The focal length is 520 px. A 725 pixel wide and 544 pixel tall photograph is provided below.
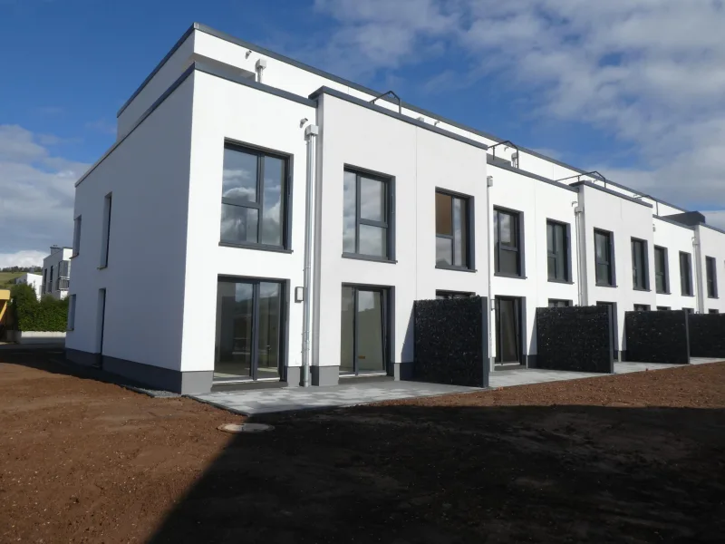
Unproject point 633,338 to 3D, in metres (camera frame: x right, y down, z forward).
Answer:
(9.75, 2.40, 18.64)

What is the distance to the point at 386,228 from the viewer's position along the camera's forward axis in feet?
40.1

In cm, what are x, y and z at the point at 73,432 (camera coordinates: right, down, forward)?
(-350, 194, 627)

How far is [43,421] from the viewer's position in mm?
6949

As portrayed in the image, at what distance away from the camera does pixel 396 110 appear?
55.9 ft

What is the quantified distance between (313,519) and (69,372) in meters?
12.1

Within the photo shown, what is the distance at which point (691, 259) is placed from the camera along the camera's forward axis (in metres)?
25.3

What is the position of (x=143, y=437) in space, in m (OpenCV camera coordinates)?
(-2.51, 1.89, 5.93)

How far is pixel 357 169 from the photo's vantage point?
11742 millimetres

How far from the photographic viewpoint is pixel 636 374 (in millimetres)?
14047

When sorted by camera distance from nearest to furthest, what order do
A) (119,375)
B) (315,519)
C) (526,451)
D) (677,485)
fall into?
(315,519) → (677,485) → (526,451) → (119,375)

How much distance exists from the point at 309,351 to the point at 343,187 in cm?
370

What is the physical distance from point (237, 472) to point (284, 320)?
598 cm

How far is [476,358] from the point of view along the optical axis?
35.4 ft

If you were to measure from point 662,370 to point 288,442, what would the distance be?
528 inches

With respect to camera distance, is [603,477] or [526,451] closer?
[603,477]

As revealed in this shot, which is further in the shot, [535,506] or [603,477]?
[603,477]

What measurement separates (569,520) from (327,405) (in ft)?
16.2

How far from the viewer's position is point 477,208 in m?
13.9

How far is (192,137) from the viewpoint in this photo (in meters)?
9.50

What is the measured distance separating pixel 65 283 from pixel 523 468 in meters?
39.4

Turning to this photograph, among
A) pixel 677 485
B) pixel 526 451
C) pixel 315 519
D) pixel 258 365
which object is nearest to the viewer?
pixel 315 519

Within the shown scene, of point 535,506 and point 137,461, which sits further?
point 137,461
